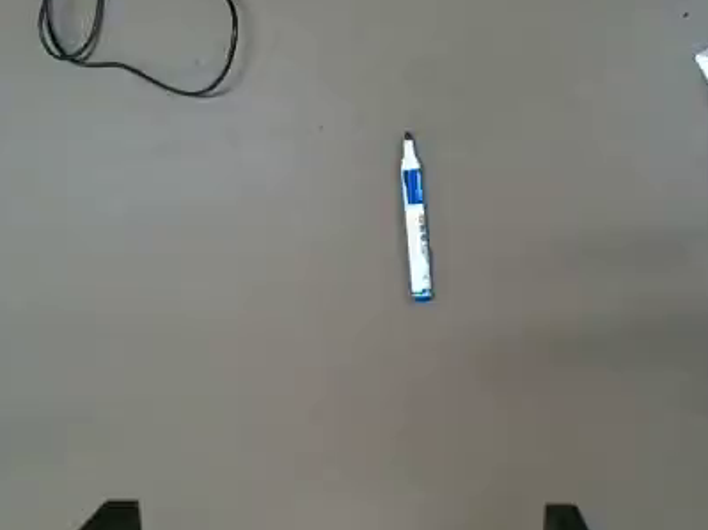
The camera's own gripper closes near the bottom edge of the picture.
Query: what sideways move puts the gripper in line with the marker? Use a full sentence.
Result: To line the gripper up with the marker, it needs to move 2.2 centimetres right.
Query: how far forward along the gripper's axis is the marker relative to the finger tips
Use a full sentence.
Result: The gripper's remaining advance to be level with the marker is 41.1 centimetres.
